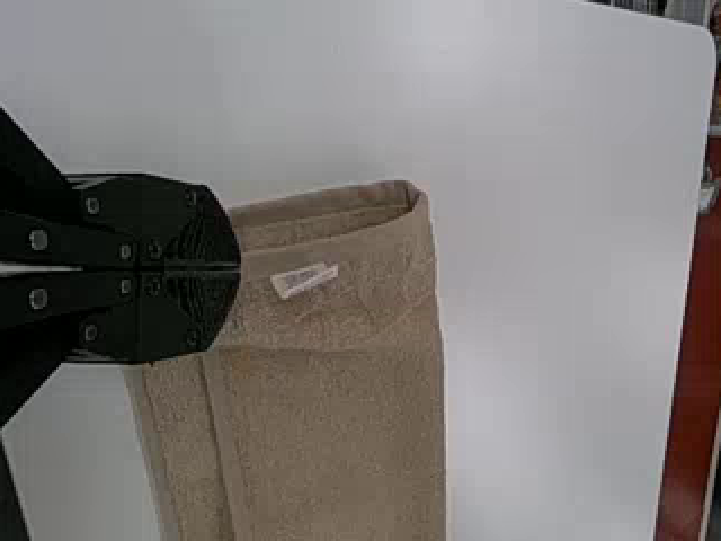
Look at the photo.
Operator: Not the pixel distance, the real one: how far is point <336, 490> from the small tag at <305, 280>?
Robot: approx. 0.145 m
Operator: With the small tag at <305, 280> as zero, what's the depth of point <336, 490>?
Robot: approx. 0.061 m
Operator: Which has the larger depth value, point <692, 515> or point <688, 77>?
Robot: point <692, 515>
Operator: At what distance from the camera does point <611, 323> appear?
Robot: approx. 0.450 m
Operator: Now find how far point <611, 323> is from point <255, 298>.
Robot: approx. 0.364 m
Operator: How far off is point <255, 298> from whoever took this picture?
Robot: approx. 0.234 m
